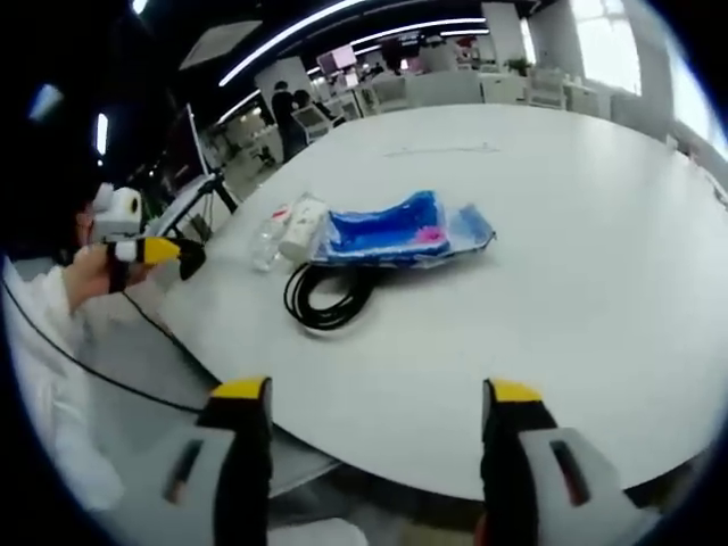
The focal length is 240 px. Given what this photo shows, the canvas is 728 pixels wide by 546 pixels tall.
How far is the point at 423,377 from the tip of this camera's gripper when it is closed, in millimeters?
75

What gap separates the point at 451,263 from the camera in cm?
26.0

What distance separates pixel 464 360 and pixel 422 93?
146.6 cm

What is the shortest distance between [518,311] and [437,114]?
0.849 meters

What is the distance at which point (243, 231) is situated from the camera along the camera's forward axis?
0.511 meters

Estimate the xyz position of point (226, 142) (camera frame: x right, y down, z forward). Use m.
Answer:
(-3.295, -3.001, 3.952)

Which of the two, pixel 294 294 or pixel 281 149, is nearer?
pixel 294 294

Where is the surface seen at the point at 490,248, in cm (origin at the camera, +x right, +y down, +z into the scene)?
(13.7, -3.3, 25.6)

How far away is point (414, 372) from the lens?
195 mm

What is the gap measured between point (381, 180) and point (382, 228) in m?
0.226

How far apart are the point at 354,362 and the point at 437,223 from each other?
17.1cm

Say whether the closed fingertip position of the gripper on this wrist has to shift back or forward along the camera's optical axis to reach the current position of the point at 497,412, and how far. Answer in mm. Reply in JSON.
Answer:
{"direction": "back", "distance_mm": 53}

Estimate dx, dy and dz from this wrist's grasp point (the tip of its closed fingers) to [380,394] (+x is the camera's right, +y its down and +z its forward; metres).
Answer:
(-0.006, 0.047, 0.062)

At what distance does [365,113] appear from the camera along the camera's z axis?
3285 mm

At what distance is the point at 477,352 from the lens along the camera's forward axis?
0.187m

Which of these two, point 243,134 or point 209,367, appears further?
point 243,134

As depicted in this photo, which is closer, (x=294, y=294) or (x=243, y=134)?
(x=294, y=294)

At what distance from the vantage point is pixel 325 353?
0.234 meters

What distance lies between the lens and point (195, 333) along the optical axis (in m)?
0.324

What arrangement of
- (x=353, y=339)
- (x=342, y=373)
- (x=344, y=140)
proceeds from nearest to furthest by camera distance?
1. (x=342, y=373)
2. (x=353, y=339)
3. (x=344, y=140)

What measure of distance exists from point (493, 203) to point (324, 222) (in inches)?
9.43

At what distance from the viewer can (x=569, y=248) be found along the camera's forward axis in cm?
21.6

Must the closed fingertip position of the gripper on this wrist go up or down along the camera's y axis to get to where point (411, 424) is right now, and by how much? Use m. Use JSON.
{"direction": "down", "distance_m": 0.064}

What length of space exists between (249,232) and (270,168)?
4286 mm

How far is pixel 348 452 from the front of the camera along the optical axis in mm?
161

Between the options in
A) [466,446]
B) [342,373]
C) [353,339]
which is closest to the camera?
[466,446]

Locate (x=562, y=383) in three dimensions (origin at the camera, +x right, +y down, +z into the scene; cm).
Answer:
(15.8, 9.0, 13.8)
